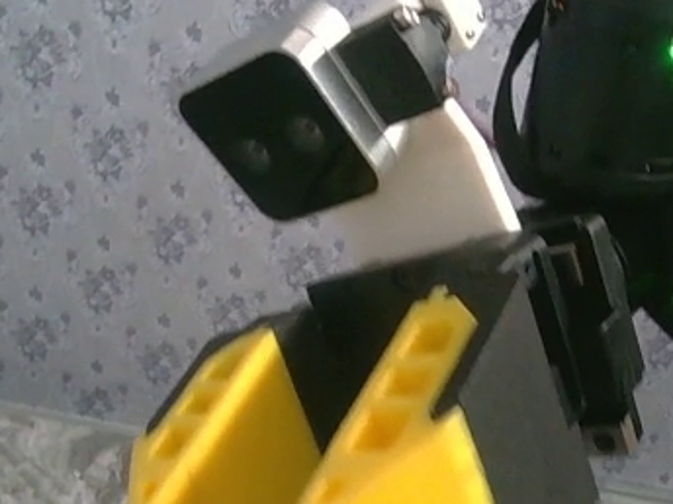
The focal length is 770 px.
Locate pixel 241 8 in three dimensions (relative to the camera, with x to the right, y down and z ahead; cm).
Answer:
(-7.0, -18.4, 61.8)

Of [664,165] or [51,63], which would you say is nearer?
[664,165]

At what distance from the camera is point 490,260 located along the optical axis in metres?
0.167

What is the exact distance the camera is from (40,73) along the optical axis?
0.653 metres

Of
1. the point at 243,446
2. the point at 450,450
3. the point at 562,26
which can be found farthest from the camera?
the point at 562,26

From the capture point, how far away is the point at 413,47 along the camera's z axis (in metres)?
0.175

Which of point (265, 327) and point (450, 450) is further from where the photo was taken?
point (265, 327)

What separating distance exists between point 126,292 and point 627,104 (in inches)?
22.80

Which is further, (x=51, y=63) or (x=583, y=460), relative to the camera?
(x=51, y=63)

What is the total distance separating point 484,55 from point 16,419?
49.8 centimetres

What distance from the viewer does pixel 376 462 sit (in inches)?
5.08

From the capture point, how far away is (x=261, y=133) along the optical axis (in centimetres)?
18.9

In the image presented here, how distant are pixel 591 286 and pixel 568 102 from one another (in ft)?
0.244

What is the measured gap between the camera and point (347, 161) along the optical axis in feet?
0.604

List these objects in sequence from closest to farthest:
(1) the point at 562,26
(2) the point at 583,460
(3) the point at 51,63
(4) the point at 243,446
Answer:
(2) the point at 583,460 → (4) the point at 243,446 → (1) the point at 562,26 → (3) the point at 51,63

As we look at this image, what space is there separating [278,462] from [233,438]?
0.051ft

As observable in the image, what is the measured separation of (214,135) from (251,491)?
86 millimetres

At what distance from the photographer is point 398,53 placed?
6.89 inches

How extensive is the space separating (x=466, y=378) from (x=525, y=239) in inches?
2.19

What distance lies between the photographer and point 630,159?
0.224 metres

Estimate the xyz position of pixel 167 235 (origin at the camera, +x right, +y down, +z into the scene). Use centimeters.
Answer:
(-14.5, -1.3, 69.7)

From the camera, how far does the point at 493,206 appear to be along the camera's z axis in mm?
191

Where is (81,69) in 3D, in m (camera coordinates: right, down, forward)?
(-0.198, -0.142, 0.648)
